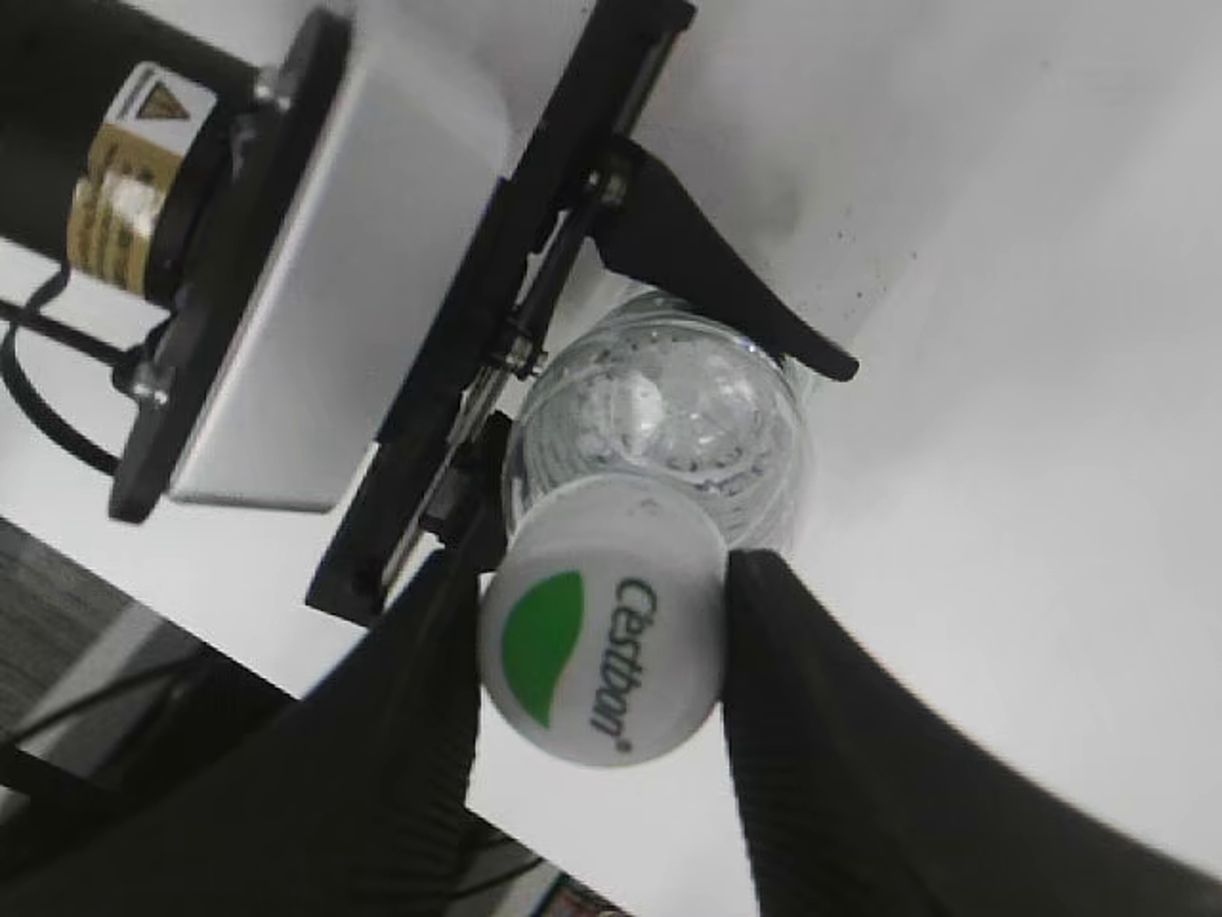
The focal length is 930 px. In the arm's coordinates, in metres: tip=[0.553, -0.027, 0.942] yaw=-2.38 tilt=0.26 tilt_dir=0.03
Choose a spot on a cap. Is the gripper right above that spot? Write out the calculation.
Cap: at (602, 648)
Going straight down, the gripper lands at: (606, 620)
Gap right in the picture ~ 0.002 m
Gap up in the picture ~ 0.002 m
Picture right, in the arm's axes = (cos(yaw), sin(yaw)) = (cos(-2.38), sin(-2.38)) = (-0.724, -0.690)
Picture up, in the arm's axes = (-sin(yaw), cos(yaw)) = (0.690, -0.724)
Move = gap right * picture right + gap up * picture up = 0.002 * (-0.724, -0.690) + 0.002 * (0.690, -0.724) = (0.000, -0.003) m
Target = tip + move = (0.553, -0.027) + (0.000, -0.003) = (0.553, -0.030) m
Length of the move = sqrt(0.000**2 + (-0.003)**2) = 0.003 m
Lined up (within 0.02 m)? 0.003 < 0.02, so yes
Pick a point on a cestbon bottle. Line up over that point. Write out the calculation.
Cestbon bottle: at (659, 430)
Going straight down, the gripper lands at: (606, 620)
Gap right in the picture ~ 0.000 m
Gap up in the picture ~ 0.010 m
Picture right, in the arm's axes = (cos(yaw), sin(yaw)) = (cos(-2.38), sin(-2.38)) = (-0.724, -0.690)
Picture up, in the arm's axes = (-sin(yaw), cos(yaw)) = (0.690, -0.724)
Move = gap right * picture right + gap up * picture up = 0.000 * (-0.724, -0.690) + 0.010 * (0.690, -0.724) = (0.007, -0.007) m
Target = tip + move = (0.553, -0.027) + (0.007, -0.007) = (0.560, -0.034) m
Length of the move = sqrt(0.007**2 + (-0.007)**2) = 0.010 m
Lined up before the move (within 0.02 m)? 0.010 < 0.02, so yes
